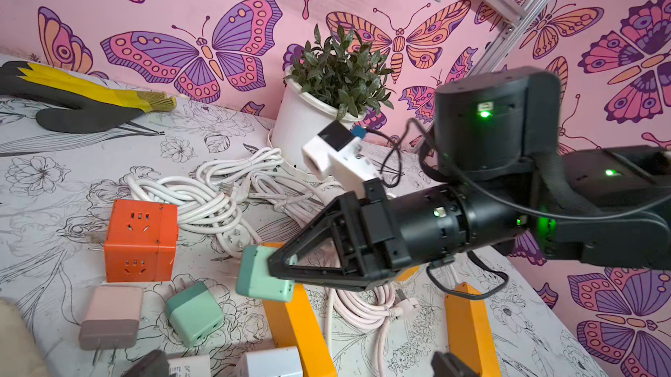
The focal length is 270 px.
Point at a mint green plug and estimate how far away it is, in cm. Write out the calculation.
Position in the image: (192, 311)
Opposite edges: (180, 292), (207, 335)
Apparent span = sqrt((207 - 180)^2 + (335 - 292)^2) = 51 px
True span ≈ 4.8 cm
Depth = focal length * true span / apparent span = 270 * 4.8 / 51 = 25.4 cm
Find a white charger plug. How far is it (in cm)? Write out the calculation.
Position in the image: (268, 371)
Opposite edges: (235, 376), (302, 370)
Apparent span = sqrt((302 - 235)^2 + (376 - 370)^2) = 67 px
True span ≈ 5.9 cm
Depth = focal length * true span / apparent span = 270 * 5.9 / 67 = 23.8 cm
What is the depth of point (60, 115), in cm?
35.5
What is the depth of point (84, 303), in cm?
25.3
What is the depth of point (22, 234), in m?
0.270
